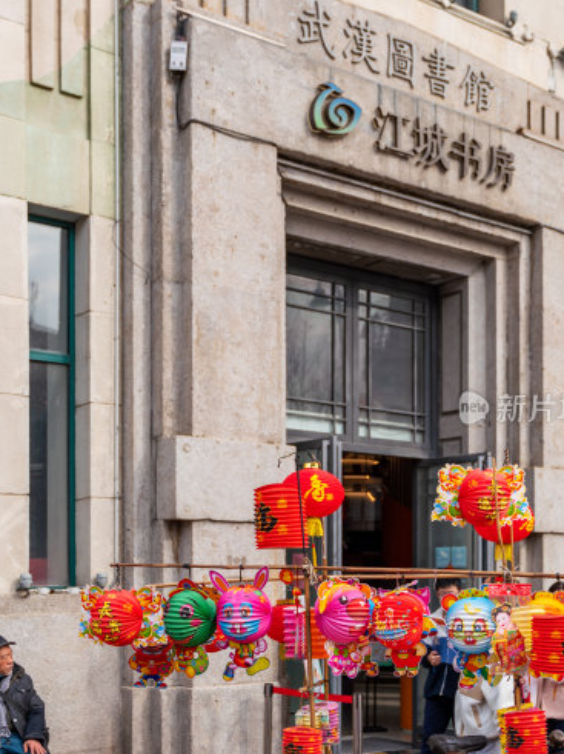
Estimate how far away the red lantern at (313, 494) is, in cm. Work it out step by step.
Edges: (302, 468), (331, 514)
Real span ≈ 27.3 cm
Span in pixels = sqrt((331 - 302)^2 + (514 - 468)^2) = 54 px
Focal length ≈ 1240 px
Distance = focal length * real span / span in pixels = 1240 * 27.3 / 54 = 626.9 cm
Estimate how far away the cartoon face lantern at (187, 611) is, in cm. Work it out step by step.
Edges: (187, 583), (187, 647)
Real span ≈ 33.5 cm
Span in pixels = 647 - 583 = 64 px
Distance = focal length * real span / span in pixels = 1240 * 33.5 / 64 = 649.1 cm
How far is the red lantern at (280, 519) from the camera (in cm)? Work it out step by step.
Edges: (280, 482), (280, 549)
Real span ≈ 32.5 cm
Span in pixels = 549 - 482 = 67 px
Distance = focal length * real span / span in pixels = 1240 * 32.5 / 67 = 601.5 cm
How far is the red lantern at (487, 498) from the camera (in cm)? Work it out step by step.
Edges: (483, 469), (483, 536)
Real span ≈ 34.5 cm
Span in pixels = 536 - 469 = 67 px
Distance = focal length * real span / span in pixels = 1240 * 34.5 / 67 = 638.5 cm
